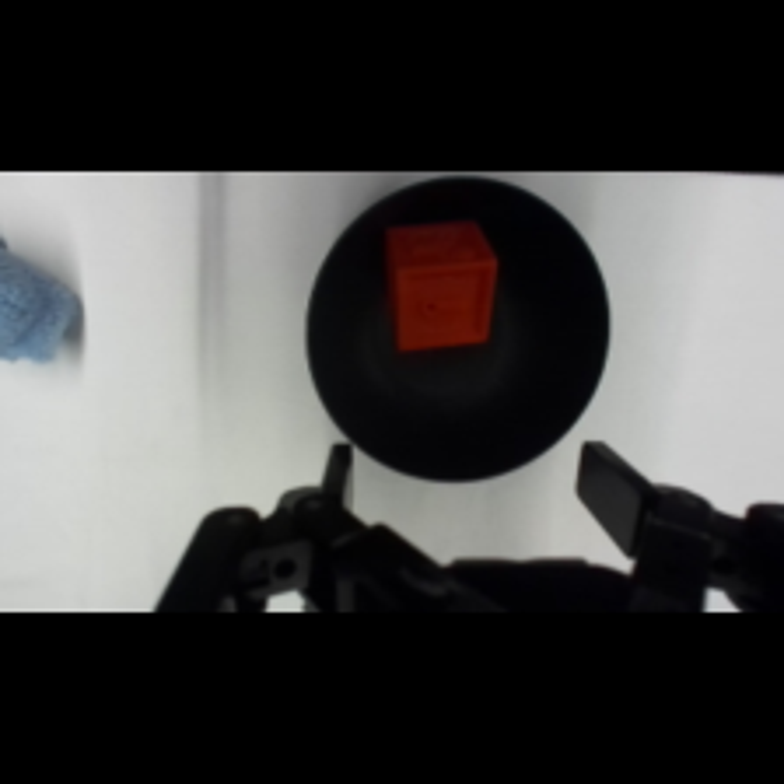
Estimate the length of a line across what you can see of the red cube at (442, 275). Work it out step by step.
Real size ~ 6.8 cm
Endpoints: (437, 226), (449, 345)
Apparent size = sqrt((449 - 437)**2 + (345 - 226)**2) = 120 px
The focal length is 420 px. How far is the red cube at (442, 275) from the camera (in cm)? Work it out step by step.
Depth = focal length * real size / apparent size = 420 * 6.8 / 120 = 23.8 cm
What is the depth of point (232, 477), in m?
0.315
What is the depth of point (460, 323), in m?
0.244
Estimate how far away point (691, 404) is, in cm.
31.8
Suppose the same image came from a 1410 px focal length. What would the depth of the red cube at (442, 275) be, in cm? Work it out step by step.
Depth = focal length * real size / apparent size = 1410 * 6.8 / 120 = 79.9 cm
